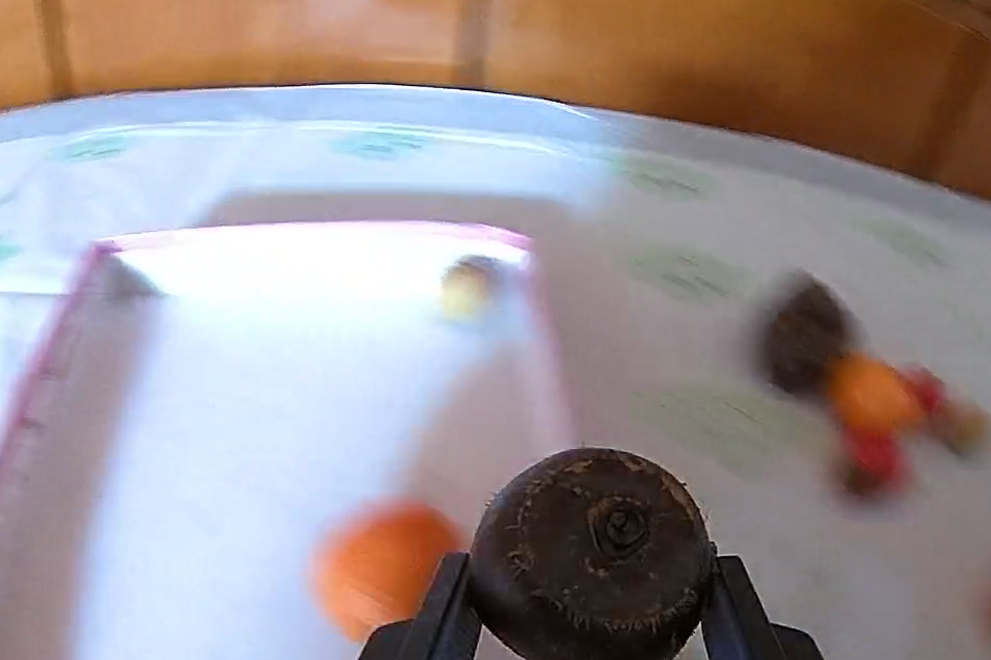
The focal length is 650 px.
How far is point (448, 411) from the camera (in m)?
0.223
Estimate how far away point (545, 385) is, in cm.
21.5
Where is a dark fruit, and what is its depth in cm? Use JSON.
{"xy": [591, 551], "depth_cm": 10.6}
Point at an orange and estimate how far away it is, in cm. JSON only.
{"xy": [375, 566], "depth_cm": 14.2}
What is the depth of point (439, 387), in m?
0.230
